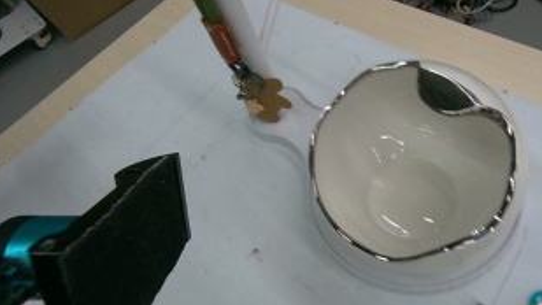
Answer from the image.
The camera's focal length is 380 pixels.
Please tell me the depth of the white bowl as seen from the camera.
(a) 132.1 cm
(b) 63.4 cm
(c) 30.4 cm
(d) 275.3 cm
(c) 30.4 cm

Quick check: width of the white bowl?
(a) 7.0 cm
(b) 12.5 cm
(b) 12.5 cm

